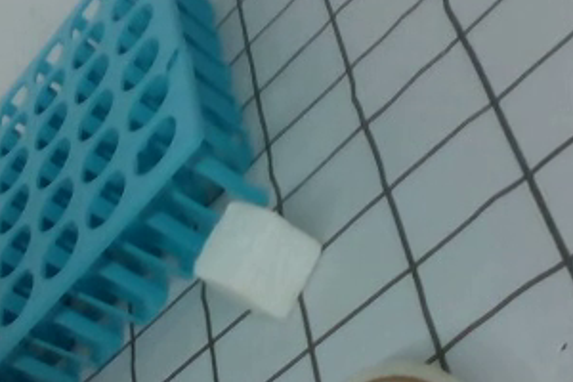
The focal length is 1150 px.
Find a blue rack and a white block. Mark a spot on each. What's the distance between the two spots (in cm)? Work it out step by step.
Blue rack: pixel (48, 239), depth ≈ 45.1 cm
White block: pixel (256, 258), depth ≈ 38.1 cm
Difference in the image plane ≈ 7.8 cm
Depth difference = 45.1 - 38.1 = 7.0 cm
Total distance = √(difference in the image plane² + depth difference²) = √(7.8² + 7.0²) = 10.5 cm
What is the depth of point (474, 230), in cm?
33.5
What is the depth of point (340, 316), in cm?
36.5
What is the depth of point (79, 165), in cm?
45.9
